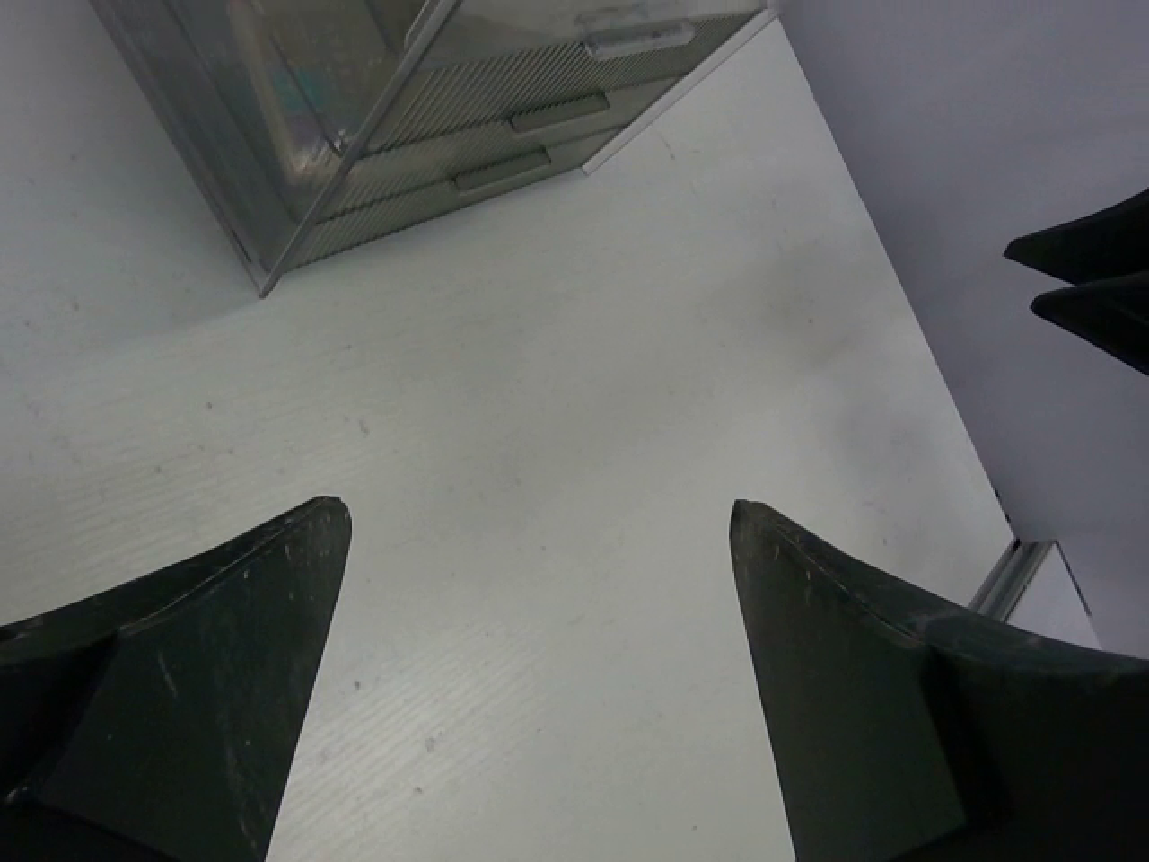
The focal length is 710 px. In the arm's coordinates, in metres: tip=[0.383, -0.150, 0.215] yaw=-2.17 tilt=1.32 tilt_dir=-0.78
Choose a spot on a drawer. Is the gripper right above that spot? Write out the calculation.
Drawer: at (392, 214)
Where the gripper would land: (280, 614)
Gap right in the picture ≈ 0.013 m
Gap up in the picture ≈ 0.185 m
Picture right, in the arm's axes = (cos(yaw), sin(yaw)) = (cos(-2.17), sin(-2.17)) = (-0.564, -0.826)
Picture up, in the arm's axes = (-sin(yaw), cos(yaw)) = (0.826, -0.564)
Move = gap right × picture right + gap up × picture up = 0.013 × (-0.564, -0.826) + 0.185 × (0.826, -0.564) = (0.145, -0.115) m
Goal = tip + move = (0.383, -0.150) + (0.145, -0.115) = (0.528, -0.265) m
Length of the move = √(0.145² + (-0.115)²) = 0.185 m
Lined up (within 0.02 m)? 0.185 ≥ 0.02, so no
